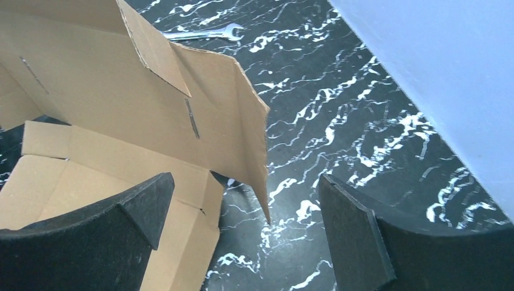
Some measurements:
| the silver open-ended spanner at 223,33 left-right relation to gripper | left |
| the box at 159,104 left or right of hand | left |
